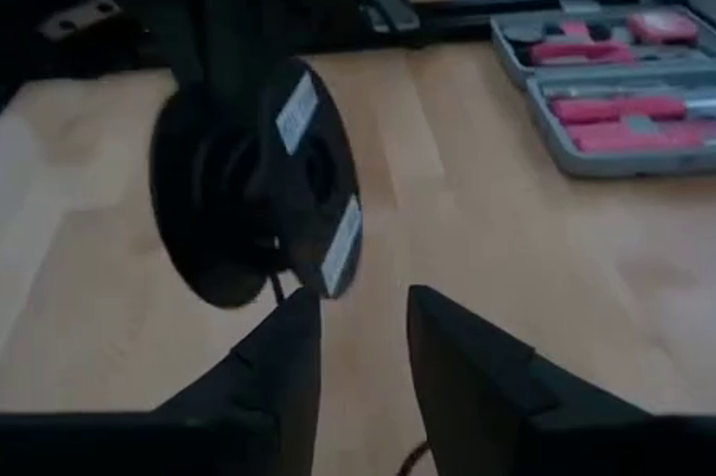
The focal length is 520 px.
Estimate how far the tool case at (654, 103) sits to the left or right of the gripper tips.
A) right by 26.7 cm
B) left by 26.7 cm
A
If the jaws kept going straight ahead, would they pass within 1 cm of the small black spool?
A) No
B) Yes
A
Estimate depth: the tool case.
A) 42.3 cm
B) 14.3 cm
C) 24.6 cm
D) 8.3 cm
A
What's the z-distance of the small black spool from the camera?
A) 14.5 cm
B) 9.1 cm
A
